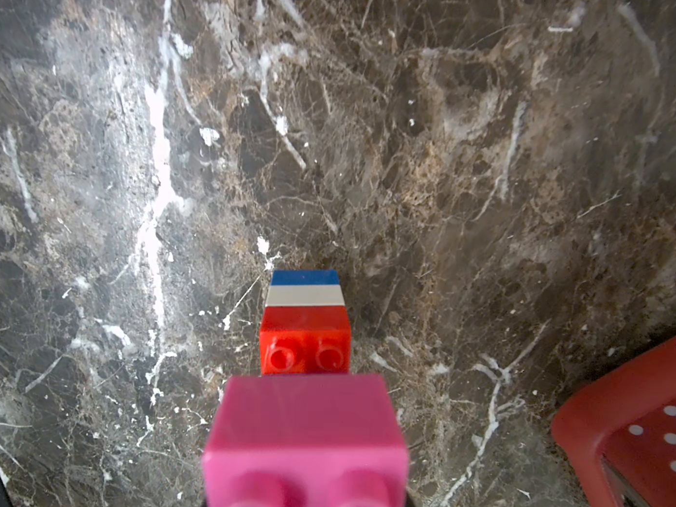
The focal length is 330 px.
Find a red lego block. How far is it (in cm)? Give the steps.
Location: (303, 334)
Opposite edges: (260, 340), (350, 338)
Span in the image = √((350 − 260)² + (340 − 338)²) = 90 px
True span ≈ 3.1 cm
Depth = focal length × true span / span in the image = 330 × 3.1 / 90 = 11.4 cm
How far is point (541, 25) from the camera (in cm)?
16.1
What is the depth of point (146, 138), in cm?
17.8
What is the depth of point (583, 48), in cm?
16.5
